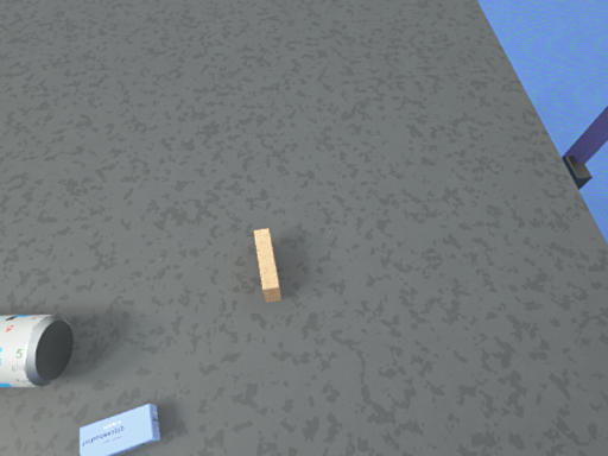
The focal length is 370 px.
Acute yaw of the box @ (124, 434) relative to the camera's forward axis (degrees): 71
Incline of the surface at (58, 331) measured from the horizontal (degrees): 90
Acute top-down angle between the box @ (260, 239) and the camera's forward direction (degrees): 12
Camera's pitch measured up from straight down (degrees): 31
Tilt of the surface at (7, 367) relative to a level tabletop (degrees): 40
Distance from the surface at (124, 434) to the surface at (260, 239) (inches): 7.1
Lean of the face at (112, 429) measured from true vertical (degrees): 90
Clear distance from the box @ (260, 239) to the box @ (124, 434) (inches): 4.7
